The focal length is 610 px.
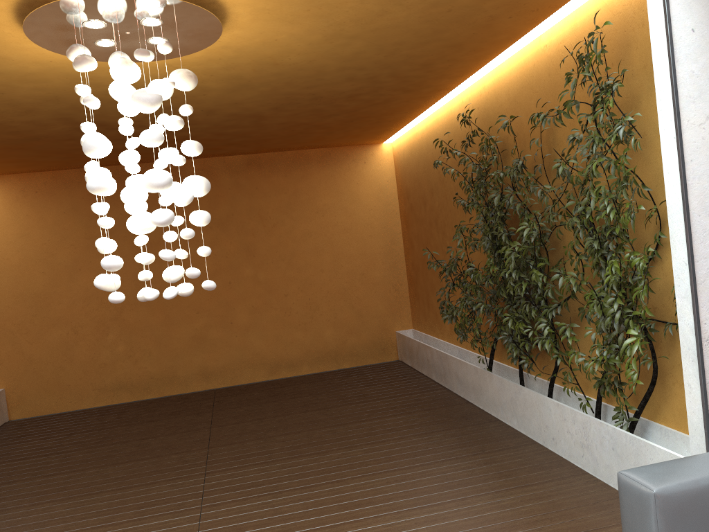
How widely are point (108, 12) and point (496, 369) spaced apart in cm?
442

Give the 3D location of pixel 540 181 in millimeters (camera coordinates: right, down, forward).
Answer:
(1408, -642, 4651)

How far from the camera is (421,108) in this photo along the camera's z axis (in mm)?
6453

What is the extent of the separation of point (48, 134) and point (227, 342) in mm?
3449

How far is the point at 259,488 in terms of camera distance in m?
4.39

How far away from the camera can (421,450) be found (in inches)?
188

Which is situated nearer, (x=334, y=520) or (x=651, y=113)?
(x=651, y=113)

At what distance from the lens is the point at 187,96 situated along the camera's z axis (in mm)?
4950

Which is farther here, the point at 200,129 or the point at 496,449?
the point at 200,129

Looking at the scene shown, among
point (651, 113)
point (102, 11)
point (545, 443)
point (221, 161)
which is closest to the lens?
point (102, 11)

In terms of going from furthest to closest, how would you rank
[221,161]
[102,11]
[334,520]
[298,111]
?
[221,161] > [298,111] > [334,520] > [102,11]

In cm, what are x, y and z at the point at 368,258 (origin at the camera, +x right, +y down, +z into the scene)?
(19, -10, 843)

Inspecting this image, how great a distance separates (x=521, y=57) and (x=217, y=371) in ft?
17.8

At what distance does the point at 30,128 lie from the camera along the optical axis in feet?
17.7

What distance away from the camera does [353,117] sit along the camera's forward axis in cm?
651

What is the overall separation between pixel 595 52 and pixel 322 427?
13.0 feet

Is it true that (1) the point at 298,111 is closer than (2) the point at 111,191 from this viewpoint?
No

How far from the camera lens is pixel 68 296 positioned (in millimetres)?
7679

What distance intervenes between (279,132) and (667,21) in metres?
4.65

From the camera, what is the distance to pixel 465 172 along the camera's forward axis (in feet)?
18.0

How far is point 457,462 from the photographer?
4443 mm

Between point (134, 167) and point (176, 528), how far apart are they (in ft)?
7.41

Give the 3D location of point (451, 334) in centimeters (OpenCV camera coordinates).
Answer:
(111, 78, 701)
